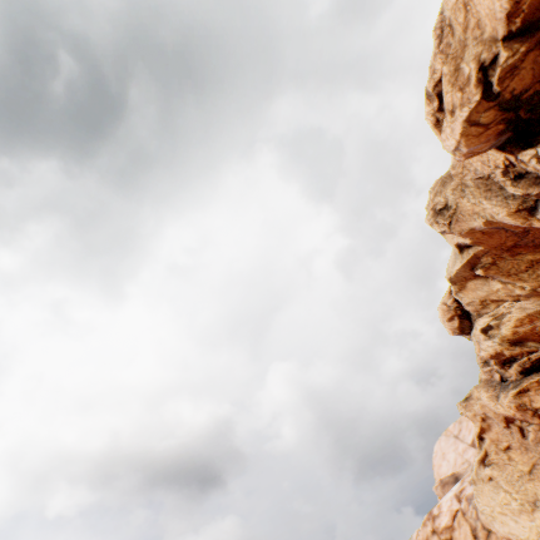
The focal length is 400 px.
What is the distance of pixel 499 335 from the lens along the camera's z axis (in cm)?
2931

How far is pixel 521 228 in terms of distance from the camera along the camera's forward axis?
21.9 metres

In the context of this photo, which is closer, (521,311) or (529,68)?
(529,68)

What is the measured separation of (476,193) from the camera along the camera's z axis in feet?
70.9

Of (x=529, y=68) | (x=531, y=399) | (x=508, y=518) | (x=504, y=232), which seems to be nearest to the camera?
(x=529, y=68)

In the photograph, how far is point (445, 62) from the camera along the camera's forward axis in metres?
15.9

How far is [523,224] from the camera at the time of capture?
20109 millimetres

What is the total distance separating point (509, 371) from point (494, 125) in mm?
22681

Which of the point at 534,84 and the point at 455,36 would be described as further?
the point at 455,36

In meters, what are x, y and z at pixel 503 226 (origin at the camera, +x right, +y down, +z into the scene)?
(11.34, -2.02, 21.74)

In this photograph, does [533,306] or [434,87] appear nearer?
[434,87]

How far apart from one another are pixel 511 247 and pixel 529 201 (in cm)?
598

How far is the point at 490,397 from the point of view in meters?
34.4

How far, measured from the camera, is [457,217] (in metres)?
23.1

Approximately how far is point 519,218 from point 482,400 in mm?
21355

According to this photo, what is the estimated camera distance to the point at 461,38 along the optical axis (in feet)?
47.9

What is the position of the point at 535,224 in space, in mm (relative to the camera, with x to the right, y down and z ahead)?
(11654, -1867, 19752)

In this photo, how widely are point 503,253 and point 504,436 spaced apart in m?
20.0

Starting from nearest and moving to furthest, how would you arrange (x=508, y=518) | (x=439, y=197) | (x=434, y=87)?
1. (x=434, y=87)
2. (x=439, y=197)
3. (x=508, y=518)

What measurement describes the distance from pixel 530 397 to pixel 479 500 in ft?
58.5

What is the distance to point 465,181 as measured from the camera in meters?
22.3

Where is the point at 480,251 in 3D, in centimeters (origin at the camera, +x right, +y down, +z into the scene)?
(1204, -91, 2533)

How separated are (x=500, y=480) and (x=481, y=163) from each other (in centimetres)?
3196
